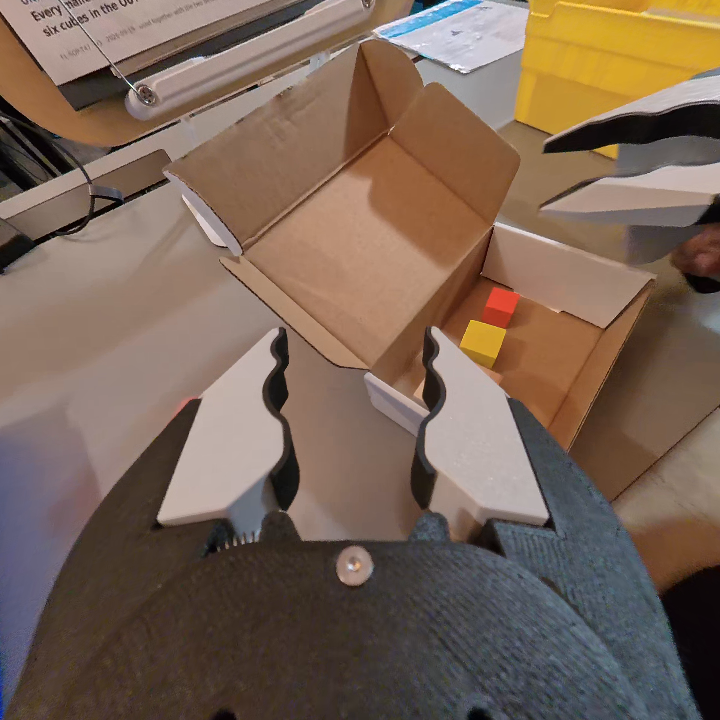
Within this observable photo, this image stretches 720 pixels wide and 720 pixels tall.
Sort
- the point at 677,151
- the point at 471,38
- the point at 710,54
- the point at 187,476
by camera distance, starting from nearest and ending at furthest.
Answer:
the point at 187,476
the point at 677,151
the point at 710,54
the point at 471,38

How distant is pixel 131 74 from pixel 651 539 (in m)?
0.499

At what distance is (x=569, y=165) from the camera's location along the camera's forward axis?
1.055 ft

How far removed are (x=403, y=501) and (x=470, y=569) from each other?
153mm

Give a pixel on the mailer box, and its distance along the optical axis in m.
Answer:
[545,389], 0.211 m

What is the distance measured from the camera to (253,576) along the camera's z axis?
0.049 m

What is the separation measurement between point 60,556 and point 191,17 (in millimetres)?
379

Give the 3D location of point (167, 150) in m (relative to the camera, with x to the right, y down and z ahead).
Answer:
(-0.303, -0.329, 0.476)

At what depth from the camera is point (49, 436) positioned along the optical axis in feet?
0.827

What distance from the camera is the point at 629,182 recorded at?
0.144 m

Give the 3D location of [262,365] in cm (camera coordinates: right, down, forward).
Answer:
(-3.4, 0.2, 10.5)

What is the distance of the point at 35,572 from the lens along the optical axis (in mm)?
202

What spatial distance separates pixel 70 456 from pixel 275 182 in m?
0.263

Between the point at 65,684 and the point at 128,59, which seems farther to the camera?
the point at 128,59

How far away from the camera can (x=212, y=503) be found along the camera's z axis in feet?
0.207

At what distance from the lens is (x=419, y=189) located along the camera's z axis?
214 mm

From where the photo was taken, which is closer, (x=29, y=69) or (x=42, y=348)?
(x=29, y=69)

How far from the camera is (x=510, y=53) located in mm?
463
